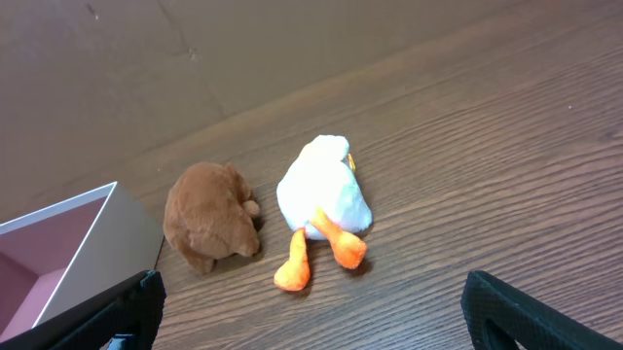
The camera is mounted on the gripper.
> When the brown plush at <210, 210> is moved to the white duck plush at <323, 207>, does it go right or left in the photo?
right
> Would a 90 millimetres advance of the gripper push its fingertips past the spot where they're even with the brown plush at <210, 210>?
no
